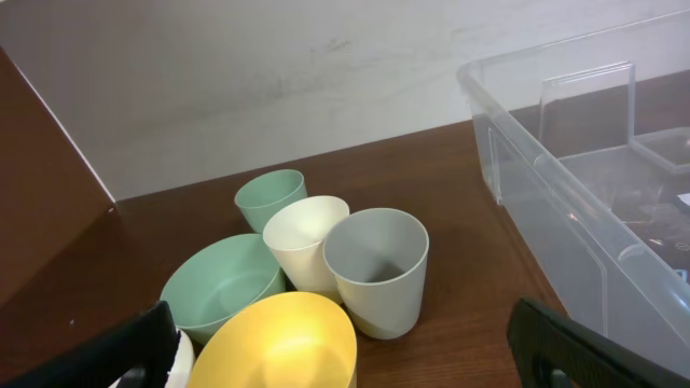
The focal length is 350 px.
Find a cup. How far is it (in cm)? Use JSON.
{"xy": [377, 241], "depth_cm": 28.9}
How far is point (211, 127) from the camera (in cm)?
62.4
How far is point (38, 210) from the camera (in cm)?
56.4
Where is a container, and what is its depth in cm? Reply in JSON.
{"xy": [578, 100], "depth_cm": 40.7}
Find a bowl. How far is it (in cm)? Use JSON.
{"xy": [284, 345], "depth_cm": 29.0}
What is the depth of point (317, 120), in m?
0.61
